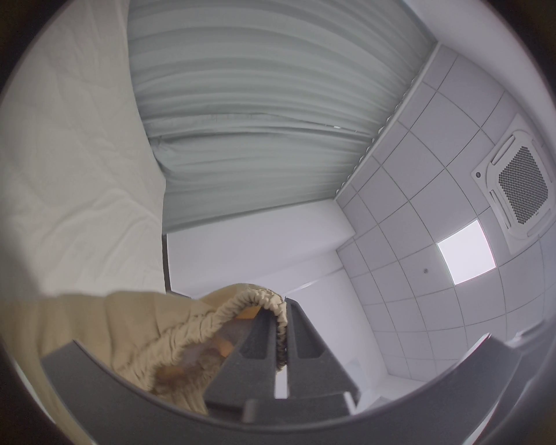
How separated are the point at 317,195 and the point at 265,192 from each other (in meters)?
0.99

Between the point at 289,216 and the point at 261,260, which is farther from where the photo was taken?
the point at 289,216

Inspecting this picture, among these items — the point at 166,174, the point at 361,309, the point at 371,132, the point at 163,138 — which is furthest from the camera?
the point at 361,309

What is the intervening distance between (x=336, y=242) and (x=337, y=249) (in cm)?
73.6

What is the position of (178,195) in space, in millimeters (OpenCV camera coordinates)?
(-1052, -288, 1394)

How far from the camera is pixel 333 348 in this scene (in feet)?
6.99

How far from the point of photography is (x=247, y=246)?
6.349 ft

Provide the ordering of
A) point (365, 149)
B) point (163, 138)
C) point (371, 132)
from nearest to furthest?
1. point (163, 138)
2. point (371, 132)
3. point (365, 149)

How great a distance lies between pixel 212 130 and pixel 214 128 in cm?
2.4

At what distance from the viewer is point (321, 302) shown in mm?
2511

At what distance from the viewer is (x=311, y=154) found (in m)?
1.61

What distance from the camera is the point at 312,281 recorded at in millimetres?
2637

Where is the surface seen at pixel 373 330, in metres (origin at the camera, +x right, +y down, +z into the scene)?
(1.947, 2.185, 2.328)

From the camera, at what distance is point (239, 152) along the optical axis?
4.207 feet

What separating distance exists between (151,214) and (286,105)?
1.33 meters

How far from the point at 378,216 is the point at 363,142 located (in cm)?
107.8

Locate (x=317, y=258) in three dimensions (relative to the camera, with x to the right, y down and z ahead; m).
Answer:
(0.786, 0.701, 2.879)

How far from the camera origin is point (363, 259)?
2417mm

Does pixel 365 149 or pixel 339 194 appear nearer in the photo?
pixel 365 149

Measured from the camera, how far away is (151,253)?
74.4 centimetres

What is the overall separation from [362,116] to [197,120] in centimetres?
164.7

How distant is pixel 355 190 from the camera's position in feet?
7.51

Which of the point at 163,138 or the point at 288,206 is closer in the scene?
the point at 163,138
